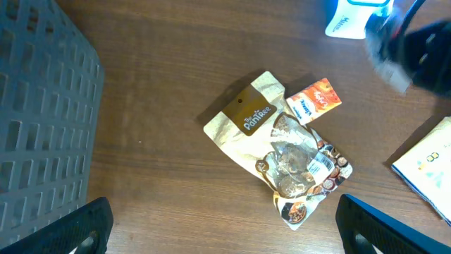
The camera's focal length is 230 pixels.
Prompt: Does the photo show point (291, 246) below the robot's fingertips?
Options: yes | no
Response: yes

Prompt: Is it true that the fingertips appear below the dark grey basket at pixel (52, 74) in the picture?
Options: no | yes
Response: yes

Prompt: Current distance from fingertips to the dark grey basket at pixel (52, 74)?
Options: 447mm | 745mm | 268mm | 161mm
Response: 268mm

